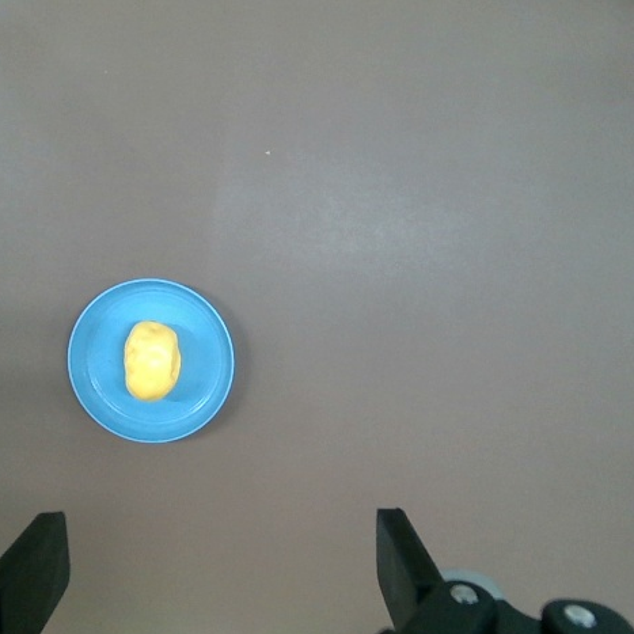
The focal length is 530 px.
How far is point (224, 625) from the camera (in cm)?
68.9
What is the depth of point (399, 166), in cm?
61.7
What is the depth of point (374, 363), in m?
0.645
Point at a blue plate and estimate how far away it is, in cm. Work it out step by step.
Position in the image: (147, 299)
Edges: (92, 302), (209, 419)
Size in the image = sqrt((209 - 92)^2 + (419 - 302)^2) = 165 px
Physical size: about 19.8 cm
Distance = focal length * physical size / size in the image = 530 * 19.8 / 165 = 63.6 cm
